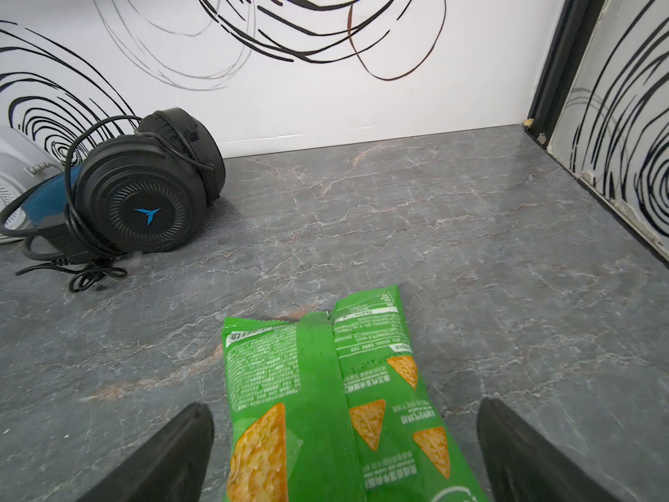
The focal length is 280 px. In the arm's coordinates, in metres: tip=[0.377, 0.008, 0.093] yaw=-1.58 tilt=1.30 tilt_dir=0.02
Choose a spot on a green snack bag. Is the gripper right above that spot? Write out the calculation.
Green snack bag: pixel (299, 373)
Spot straight below the gripper: (350, 456)
Gap right in the image ≈ -0.026 m
Gap up in the image ≈ 0.037 m
Image right, in the arm's axes = (cos(yaw), sin(yaw)) = (cos(-1.58), sin(-1.58)) = (-0.009, -1.000)
Image up, in the arm's axes = (-sin(yaw), cos(yaw)) = (1.000, -0.009)
Move = gap right × image right + gap up × image up = -0.026 × (-0.009, -1.000) + 0.037 × (1.000, -0.009) = (0.037, 0.026) m
Goal = tip + move = (0.377, 0.008) + (0.037, 0.026) = (0.414, 0.034) m
Distance to move = √(0.037² + 0.026²) = 0.045 m
Lined up (within 0.02 m)? 0.045 ≥ 0.02, so no
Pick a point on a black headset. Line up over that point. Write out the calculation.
Black headset: pixel (140, 197)
Spot straight below the gripper: (350, 456)
Gap right in the image ≈ -0.179 m
Gap up in the image ≈ 0.181 m
Image right, in the arm's axes = (cos(yaw), sin(yaw)) = (cos(-1.58), sin(-1.58)) = (-0.009, -1.000)
Image up, in the arm's axes = (-sin(yaw), cos(yaw)) = (1.000, -0.009)
Move = gap right × image right + gap up × image up = -0.179 × (-0.009, -1.000) + 0.181 × (1.000, -0.009) = (0.183, 0.177) m
Goal = tip + move = (0.377, 0.008) + (0.183, 0.177) = (0.560, 0.185) m
Distance to move = √(0.183² + 0.177²) = 0.255 m
Lined up to begin with (within 0.02 m)? 0.255 ≥ 0.02, so no
